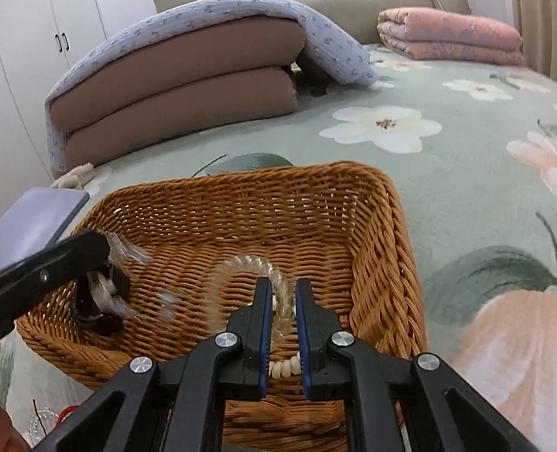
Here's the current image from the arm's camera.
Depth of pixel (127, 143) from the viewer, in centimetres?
53.9

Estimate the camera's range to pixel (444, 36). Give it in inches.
29.2

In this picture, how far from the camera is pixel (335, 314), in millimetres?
95

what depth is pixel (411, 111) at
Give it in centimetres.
42.8

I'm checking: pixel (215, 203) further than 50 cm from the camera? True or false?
False

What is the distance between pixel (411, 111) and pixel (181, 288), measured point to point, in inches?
18.2

